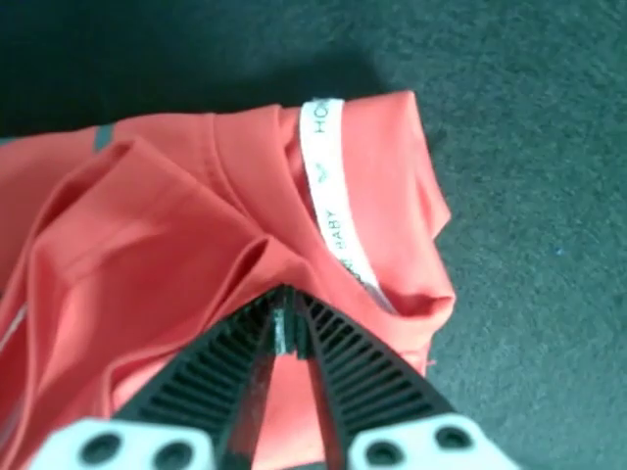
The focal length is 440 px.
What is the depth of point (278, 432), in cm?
12.9
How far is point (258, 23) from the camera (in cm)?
13.5
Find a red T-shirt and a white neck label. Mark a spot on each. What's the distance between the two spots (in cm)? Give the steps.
Red T-shirt: at (148, 246), depth ~ 12.5 cm
White neck label: at (328, 187), depth ~ 11.9 cm
Difference in the image plane ~ 5.3 cm
Depth difference = 12.5 - 11.9 = 0.6 cm
Straight-line distance = sqrt(difference in the image plane**2 + depth difference**2) = sqrt(5.3**2 + 0.6**2) = 5.3 cm
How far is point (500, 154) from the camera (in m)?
0.150
